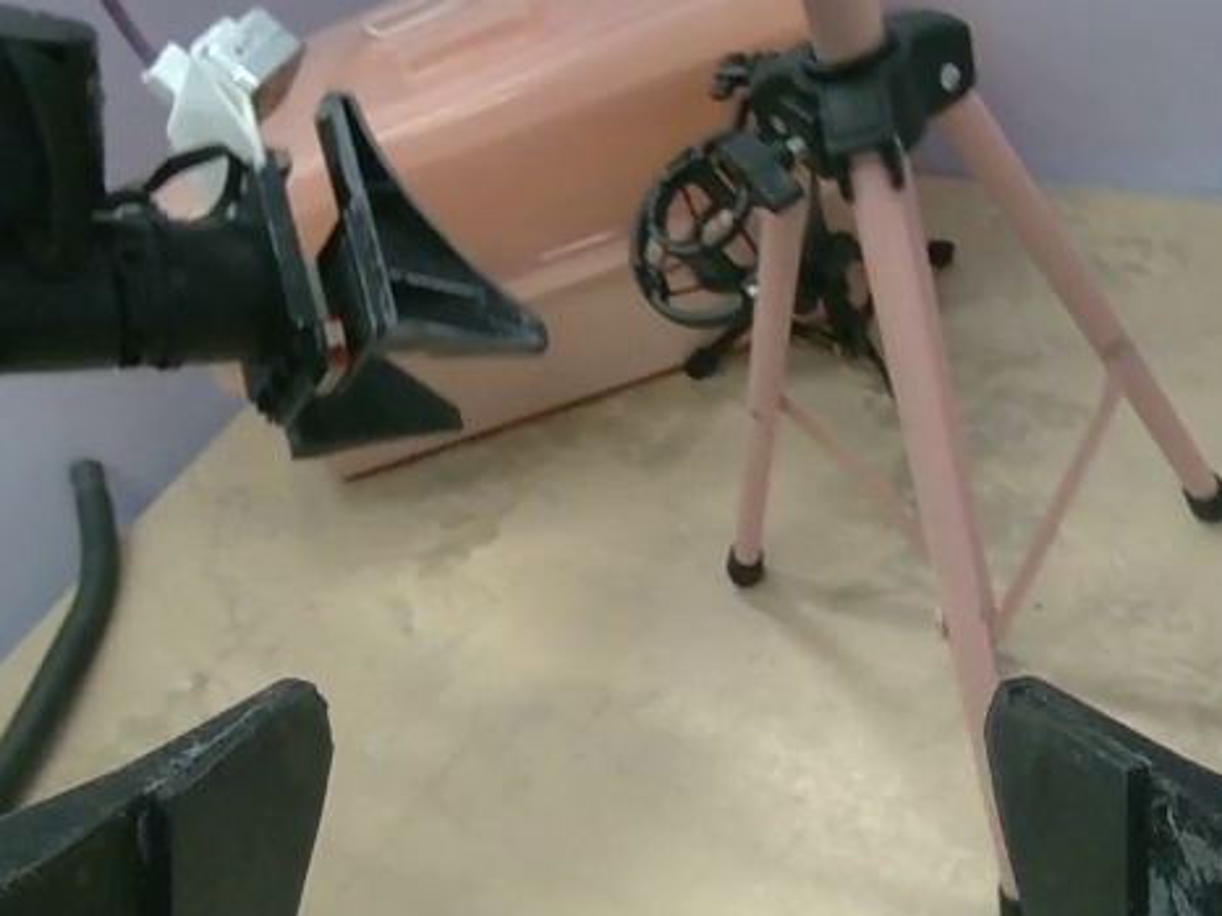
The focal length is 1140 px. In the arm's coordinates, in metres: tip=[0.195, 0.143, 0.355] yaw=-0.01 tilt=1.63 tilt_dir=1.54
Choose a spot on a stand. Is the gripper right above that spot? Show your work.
Stand: at (901, 278)
Where the gripper would land: below the image
Gap right in the image ≈ 0.043 m
Gap up in the image ≈ 0.185 m
Image right, in the arm's axes = (cos(yaw), sin(yaw)) = (cos(-0.01), sin(-0.01)) = (1.000, -0.010)
Image up, in the arm's axes = (-sin(yaw), cos(yaw)) = (0.010, 1.000)
Move = gap right × image right + gap up × image up = 0.043 × (1.000, -0.010) + 0.185 × (0.010, 1.000) = (0.045, 0.185) m
Goal = tip + move = (0.195, 0.143) + (0.045, 0.185) = (0.240, 0.328) m
Distance to move = √(0.045² + 0.185²) = 0.190 m
Lined up (within 0.02 m)? 0.190 ≥ 0.02, so no
